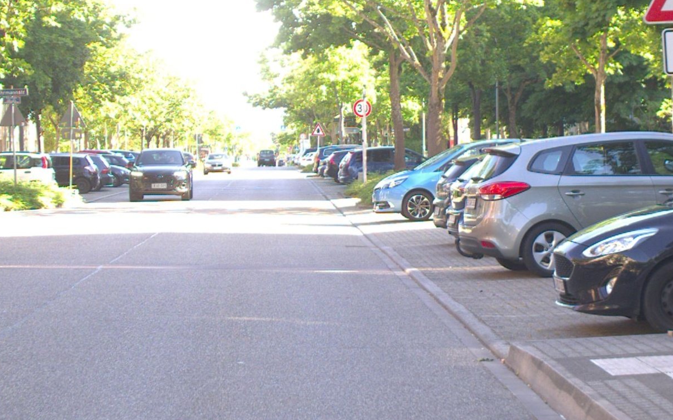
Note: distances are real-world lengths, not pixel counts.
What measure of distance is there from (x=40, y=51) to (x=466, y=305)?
48582mm

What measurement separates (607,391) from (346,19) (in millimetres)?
52886

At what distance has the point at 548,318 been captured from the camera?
54.1 feet

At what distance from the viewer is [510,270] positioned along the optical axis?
22901 mm

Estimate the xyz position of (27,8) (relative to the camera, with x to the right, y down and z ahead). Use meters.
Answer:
(-8.64, -5.62, 53.39)

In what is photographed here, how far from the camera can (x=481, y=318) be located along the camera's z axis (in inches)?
664

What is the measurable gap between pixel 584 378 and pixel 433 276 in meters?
11.2

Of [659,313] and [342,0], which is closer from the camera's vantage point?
[659,313]

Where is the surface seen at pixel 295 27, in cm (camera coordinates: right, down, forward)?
(-135, -594, 6271)

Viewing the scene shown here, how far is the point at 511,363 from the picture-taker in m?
13.9

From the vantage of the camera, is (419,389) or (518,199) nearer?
(419,389)

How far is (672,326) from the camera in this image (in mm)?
14537

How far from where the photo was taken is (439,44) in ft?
203

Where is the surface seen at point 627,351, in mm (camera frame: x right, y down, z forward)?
(1943, 938, 12851)

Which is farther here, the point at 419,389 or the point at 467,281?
the point at 467,281

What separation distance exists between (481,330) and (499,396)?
4310mm

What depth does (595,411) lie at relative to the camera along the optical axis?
10711mm

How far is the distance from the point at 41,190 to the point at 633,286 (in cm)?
4039

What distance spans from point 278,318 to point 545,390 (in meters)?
4.93

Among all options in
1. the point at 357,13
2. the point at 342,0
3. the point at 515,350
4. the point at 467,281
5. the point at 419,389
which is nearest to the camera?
the point at 419,389

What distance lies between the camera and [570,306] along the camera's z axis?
17.6 meters

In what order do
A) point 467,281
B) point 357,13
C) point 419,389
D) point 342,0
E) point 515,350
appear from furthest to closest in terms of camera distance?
point 357,13 > point 342,0 > point 467,281 > point 515,350 > point 419,389

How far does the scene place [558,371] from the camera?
12.2 meters
